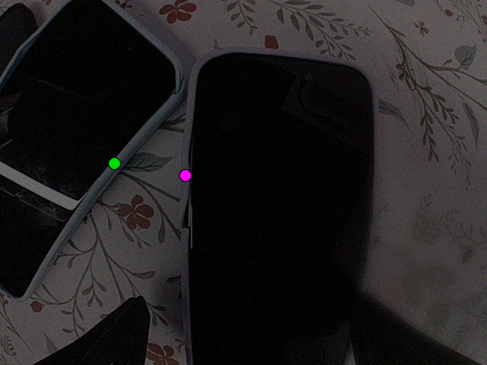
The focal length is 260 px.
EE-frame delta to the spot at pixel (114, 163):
left 2.0 in / up 2.1 in / forward 0.9 in
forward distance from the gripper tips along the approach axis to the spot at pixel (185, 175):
1.2 in
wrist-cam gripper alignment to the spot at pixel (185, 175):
left 1.0 in / up 1.8 in
